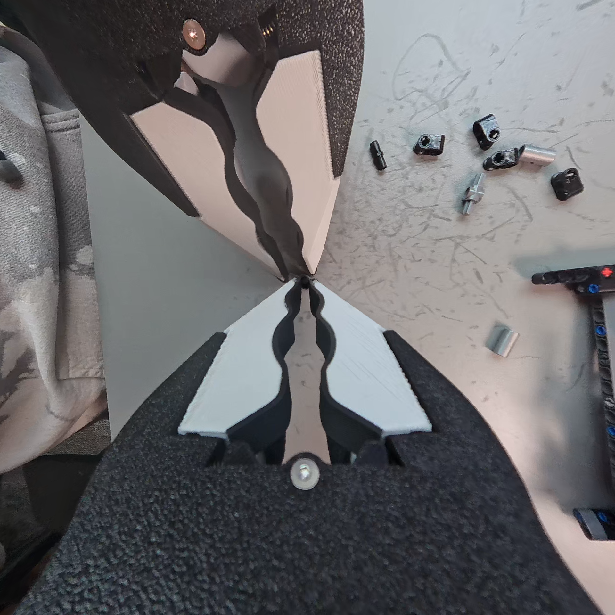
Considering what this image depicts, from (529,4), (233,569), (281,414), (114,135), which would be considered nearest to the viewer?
(233,569)

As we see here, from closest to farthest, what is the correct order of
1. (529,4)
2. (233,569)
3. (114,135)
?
1. (233,569)
2. (114,135)
3. (529,4)

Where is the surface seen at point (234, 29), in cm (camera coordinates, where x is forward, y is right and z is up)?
(7.4, -2.1, 7.9)

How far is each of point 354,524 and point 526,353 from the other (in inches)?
6.69

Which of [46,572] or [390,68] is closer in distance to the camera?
[46,572]

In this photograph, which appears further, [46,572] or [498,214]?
[498,214]

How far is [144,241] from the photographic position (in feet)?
0.588

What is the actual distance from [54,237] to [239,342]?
0.166 meters

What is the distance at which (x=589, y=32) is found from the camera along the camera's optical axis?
13.4 cm

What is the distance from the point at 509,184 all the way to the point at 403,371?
142mm

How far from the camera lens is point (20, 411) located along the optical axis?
0.189 m

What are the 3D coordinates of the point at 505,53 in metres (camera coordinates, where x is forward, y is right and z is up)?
(0.139, 0.107, 0.137)

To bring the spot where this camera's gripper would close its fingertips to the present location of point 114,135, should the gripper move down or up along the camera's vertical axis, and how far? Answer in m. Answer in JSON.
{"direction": "up", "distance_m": 0.047}

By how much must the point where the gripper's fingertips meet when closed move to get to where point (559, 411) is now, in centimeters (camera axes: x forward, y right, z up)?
(0.8, 15.6, -7.9)

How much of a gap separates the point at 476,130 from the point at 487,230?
0.181 ft

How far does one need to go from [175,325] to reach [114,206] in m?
0.092

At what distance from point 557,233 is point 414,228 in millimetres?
79

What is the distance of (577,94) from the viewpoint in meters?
0.138

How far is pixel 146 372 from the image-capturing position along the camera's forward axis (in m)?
0.192

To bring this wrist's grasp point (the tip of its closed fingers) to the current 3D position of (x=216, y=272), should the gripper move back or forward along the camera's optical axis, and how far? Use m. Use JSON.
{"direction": "forward", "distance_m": 0.023}

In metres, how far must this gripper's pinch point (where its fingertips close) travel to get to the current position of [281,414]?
0.093

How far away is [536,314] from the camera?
155 millimetres

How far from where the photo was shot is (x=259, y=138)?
0.161m

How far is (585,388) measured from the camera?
15.7 cm

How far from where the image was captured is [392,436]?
2.47 inches

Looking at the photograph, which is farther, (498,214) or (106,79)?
(498,214)

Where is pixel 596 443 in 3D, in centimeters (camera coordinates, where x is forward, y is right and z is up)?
(16.0, 17.9, -8.4)
